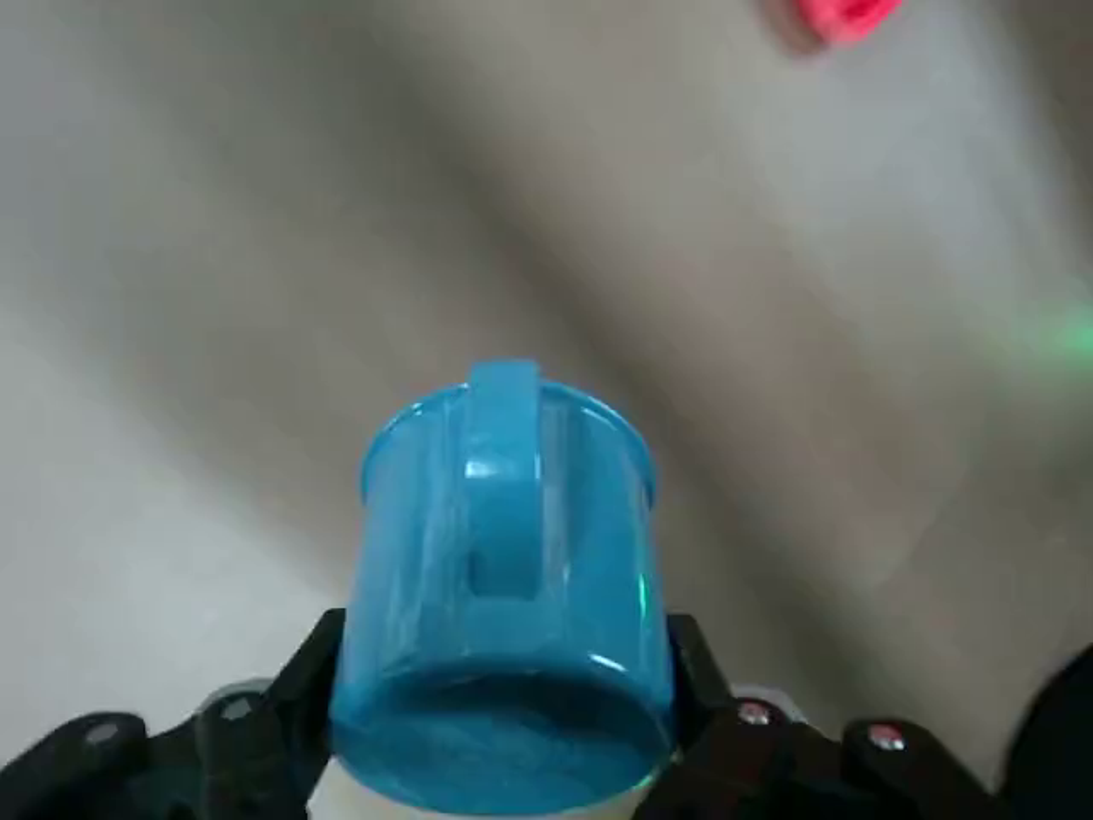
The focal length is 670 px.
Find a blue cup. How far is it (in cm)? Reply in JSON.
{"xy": [502, 682], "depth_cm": 10.6}
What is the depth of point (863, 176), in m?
0.61
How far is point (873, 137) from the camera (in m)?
0.61
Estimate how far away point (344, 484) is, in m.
0.44
